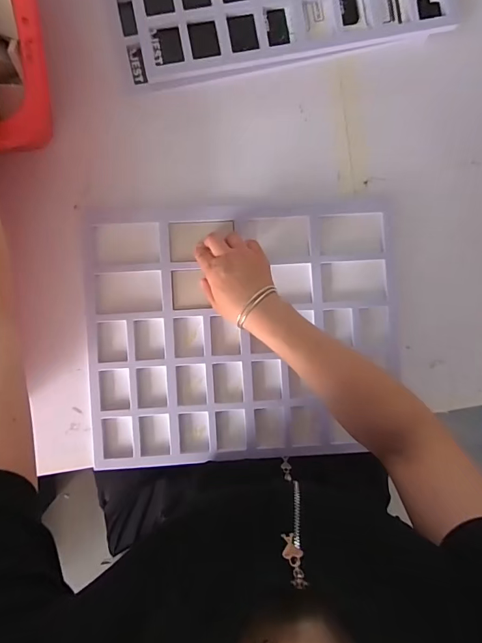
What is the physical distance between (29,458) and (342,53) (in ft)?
1.97

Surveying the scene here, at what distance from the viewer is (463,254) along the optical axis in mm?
562

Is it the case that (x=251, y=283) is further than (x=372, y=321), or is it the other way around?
(x=372, y=321)

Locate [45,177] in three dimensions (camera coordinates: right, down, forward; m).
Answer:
(-0.260, -0.192, 0.510)

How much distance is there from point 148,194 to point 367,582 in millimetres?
542

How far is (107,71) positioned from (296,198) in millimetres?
307

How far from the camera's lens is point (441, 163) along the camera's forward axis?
0.56 metres

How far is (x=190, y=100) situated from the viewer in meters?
0.51

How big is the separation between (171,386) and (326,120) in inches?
16.85

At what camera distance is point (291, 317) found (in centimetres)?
43.5

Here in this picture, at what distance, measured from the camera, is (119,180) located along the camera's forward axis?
1.723ft

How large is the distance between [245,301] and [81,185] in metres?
0.28

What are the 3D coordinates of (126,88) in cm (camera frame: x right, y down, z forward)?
(-15.4, -31.4, 51.4)

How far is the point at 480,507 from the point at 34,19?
1.986ft

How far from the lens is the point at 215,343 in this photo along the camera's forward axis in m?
0.54

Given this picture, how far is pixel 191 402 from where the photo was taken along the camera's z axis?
0.54m

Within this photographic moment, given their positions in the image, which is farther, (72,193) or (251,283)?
(72,193)

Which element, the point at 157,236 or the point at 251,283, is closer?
the point at 251,283

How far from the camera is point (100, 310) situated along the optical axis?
533mm

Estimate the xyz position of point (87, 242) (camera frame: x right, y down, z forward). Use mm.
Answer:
(-212, -110, 533)

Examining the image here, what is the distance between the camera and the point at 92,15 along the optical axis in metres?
0.51
